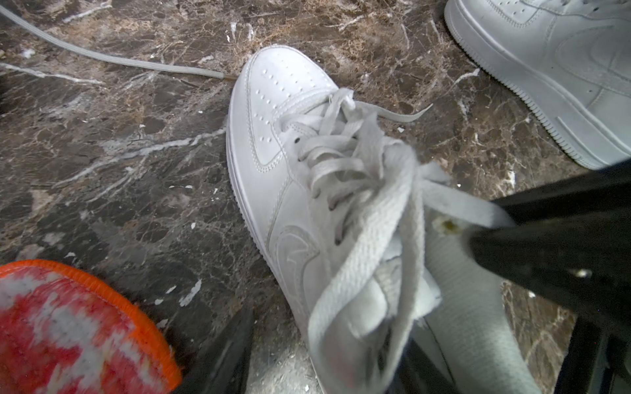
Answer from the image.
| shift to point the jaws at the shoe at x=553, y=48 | right 0.265m, up 0.109m |
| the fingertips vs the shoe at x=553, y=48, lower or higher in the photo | lower |
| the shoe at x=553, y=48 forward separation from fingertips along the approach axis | 0.217m |
